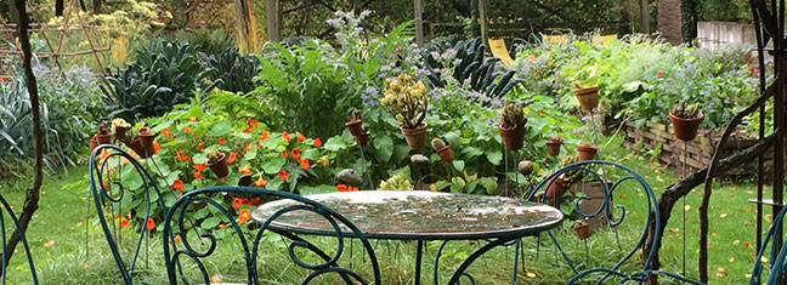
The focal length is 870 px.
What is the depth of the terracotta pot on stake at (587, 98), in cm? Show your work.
Edges: (573, 93), (598, 93)
Actual span ~ 10.6 cm
Span in pixels = 598 - 573 = 25 px
Depth = focal length * actual span / span in pixels = 870 * 10.6 / 25 = 368.9 cm
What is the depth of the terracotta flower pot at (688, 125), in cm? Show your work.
Edges: (669, 116), (704, 116)
Actual span ~ 13.0 cm
Span in pixels = 704 - 669 = 35 px
Depth = focal length * actual span / span in pixels = 870 * 13.0 / 35 = 323.1 cm
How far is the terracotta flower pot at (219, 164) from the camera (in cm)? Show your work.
Edges: (217, 151), (217, 177)
Actual span ~ 11.2 cm
Span in pixels = 177 - 151 = 26 px
Depth = focal length * actual span / span in pixels = 870 * 11.2 / 26 = 374.8 cm
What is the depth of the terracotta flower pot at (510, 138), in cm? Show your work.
Edges: (498, 130), (526, 130)
Actual span ~ 10.2 cm
Span in pixels = 526 - 498 = 28 px
Depth = focal length * actual span / span in pixels = 870 * 10.2 / 28 = 316.9 cm
